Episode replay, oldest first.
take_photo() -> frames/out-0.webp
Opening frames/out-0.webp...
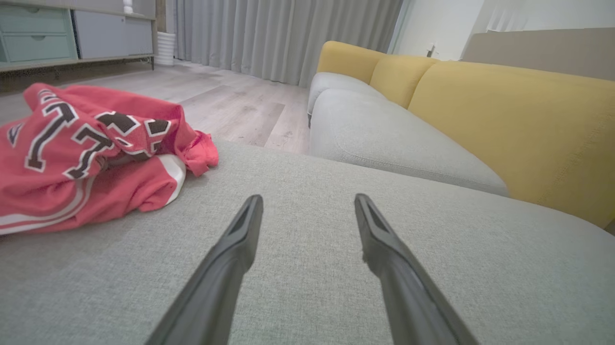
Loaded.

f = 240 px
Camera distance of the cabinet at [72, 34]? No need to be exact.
Around 148 cm
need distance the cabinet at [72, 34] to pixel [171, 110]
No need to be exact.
Around 209 cm
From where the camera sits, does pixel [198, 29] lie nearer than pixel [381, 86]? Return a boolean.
False
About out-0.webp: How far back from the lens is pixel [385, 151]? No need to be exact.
Around 64 cm
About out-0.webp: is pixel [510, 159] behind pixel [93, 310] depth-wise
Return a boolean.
True
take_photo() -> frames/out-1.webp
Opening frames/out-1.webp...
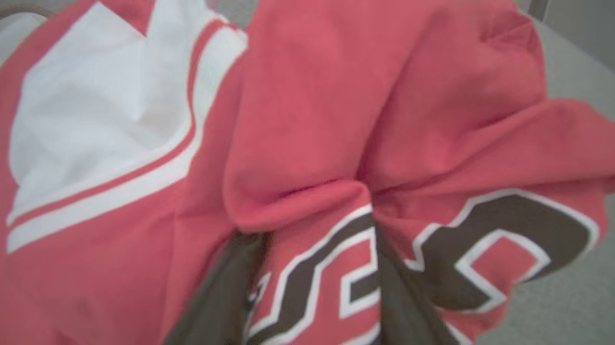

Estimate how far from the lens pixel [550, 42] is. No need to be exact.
Around 18 cm
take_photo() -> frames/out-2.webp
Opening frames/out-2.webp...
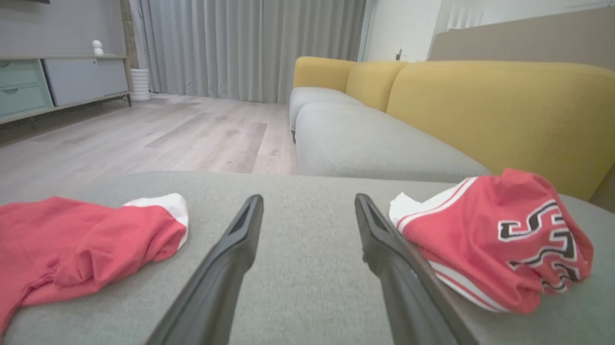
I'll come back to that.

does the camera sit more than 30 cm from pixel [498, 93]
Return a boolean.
True
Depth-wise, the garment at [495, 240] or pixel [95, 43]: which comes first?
The garment at [495, 240]
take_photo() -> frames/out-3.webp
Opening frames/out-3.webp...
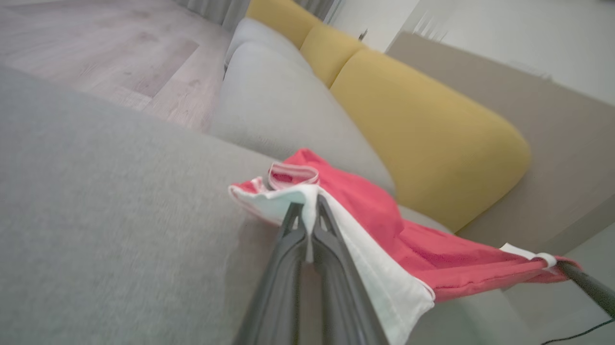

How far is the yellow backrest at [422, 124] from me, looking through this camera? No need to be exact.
Around 82 cm
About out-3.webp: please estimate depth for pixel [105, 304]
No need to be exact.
Around 14 cm
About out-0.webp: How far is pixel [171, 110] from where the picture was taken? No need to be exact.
Around 26 cm
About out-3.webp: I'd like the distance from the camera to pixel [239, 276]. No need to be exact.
Around 20 cm
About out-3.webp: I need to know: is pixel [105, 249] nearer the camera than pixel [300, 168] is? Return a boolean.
True
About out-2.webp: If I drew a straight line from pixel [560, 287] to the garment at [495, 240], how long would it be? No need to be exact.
Around 6 cm
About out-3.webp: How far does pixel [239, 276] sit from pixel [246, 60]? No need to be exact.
Around 100 cm
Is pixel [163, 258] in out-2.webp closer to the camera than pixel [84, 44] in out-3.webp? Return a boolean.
True
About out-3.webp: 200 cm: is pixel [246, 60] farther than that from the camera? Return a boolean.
False
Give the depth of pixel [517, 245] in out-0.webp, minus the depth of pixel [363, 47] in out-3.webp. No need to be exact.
-121 cm
